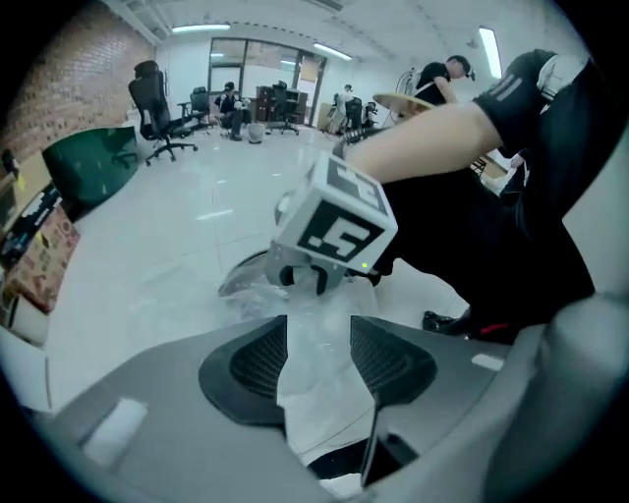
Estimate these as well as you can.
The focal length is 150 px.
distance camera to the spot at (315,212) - 9 cm
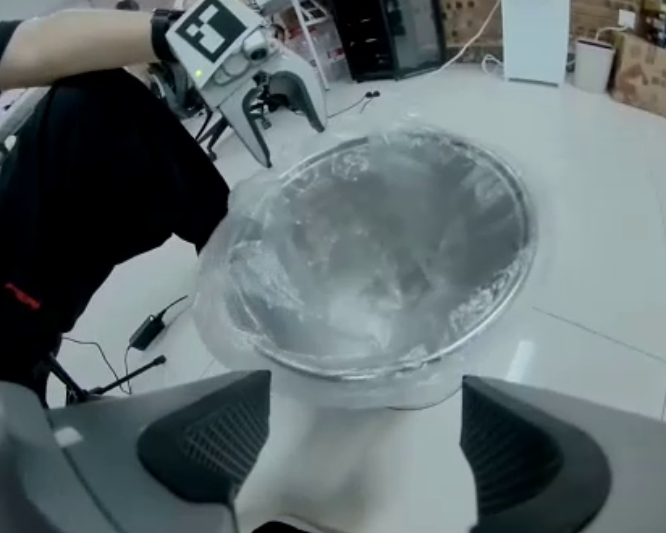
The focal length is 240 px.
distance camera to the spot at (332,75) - 159 cm
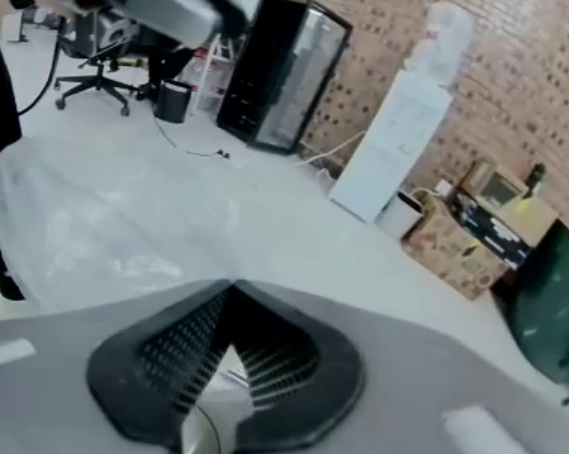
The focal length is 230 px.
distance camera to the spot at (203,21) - 9 cm
